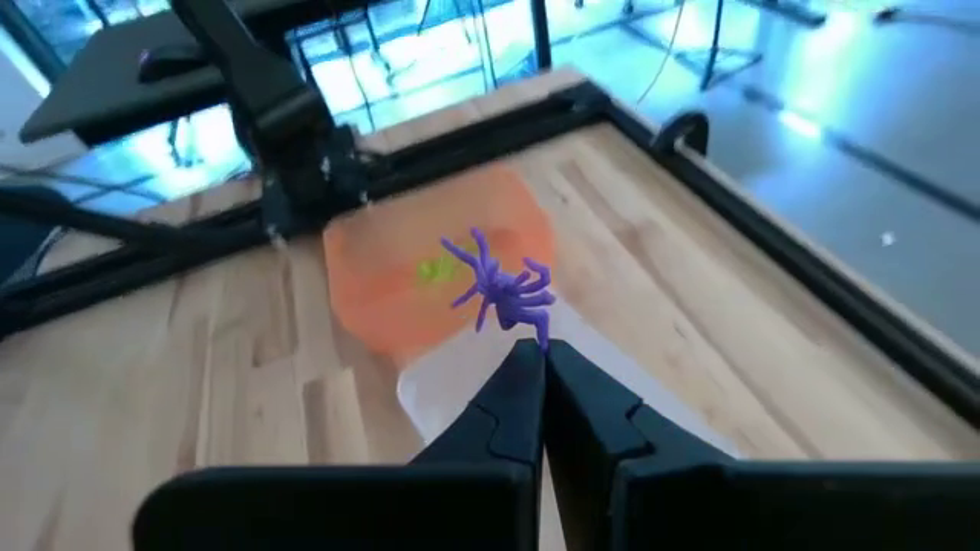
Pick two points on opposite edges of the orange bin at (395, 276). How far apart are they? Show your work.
Real size ≈ 19.6 cm
Edge pixels: (335, 313), (530, 193)
Apparent size = sqrt((530 - 335)^2 + (313 - 193)^2) = 229 px
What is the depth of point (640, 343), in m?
0.386
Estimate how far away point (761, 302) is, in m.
0.393
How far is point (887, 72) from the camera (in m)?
2.101
